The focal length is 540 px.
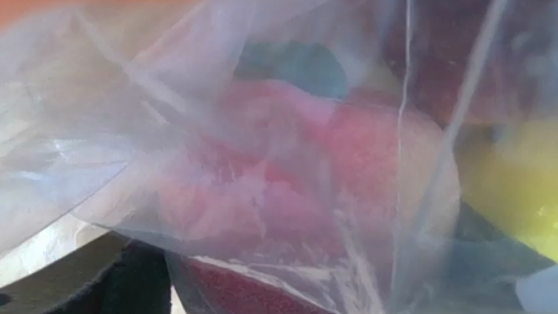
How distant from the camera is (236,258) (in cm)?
11.6

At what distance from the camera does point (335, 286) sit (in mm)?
112

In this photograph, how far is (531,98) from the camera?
174 millimetres

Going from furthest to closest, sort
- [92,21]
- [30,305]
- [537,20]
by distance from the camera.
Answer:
[537,20] > [92,21] > [30,305]

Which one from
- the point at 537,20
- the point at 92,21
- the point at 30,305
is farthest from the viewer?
the point at 537,20

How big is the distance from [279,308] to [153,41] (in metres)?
0.08

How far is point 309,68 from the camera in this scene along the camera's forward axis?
0.16 metres

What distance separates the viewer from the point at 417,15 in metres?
0.16

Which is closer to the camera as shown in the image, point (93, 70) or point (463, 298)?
point (463, 298)

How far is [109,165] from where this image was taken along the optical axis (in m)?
0.15

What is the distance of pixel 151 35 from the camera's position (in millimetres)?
146

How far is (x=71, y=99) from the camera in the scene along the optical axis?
146mm

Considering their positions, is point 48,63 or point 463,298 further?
point 48,63

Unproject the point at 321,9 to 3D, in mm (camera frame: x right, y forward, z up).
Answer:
(13, 154, 43)

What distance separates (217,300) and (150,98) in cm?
6.3

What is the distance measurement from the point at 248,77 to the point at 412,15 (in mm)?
54

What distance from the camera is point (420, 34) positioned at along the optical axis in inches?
6.36

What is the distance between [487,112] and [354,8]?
0.06 metres

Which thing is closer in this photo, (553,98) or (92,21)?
(92,21)

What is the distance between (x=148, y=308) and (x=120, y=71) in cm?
8.1

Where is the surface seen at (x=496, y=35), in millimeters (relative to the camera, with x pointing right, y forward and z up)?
(70, 165, 39)

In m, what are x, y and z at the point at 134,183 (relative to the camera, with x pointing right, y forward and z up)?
(-0.039, 0.151, -0.007)
